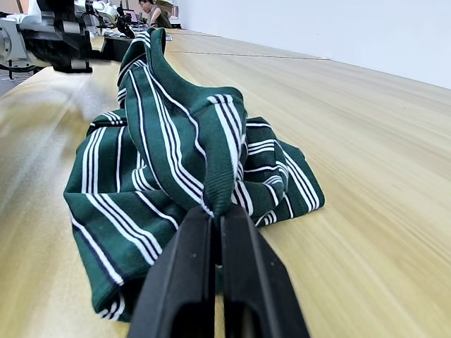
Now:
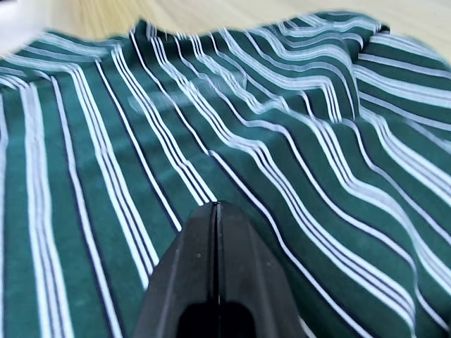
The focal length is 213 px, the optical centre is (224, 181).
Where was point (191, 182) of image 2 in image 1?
moved
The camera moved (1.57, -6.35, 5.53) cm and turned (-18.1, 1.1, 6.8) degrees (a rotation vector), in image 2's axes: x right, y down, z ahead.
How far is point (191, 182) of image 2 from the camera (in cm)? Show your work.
Match in image 1: it moved, so can't triangulate
Estimated depth: about 11.7 cm
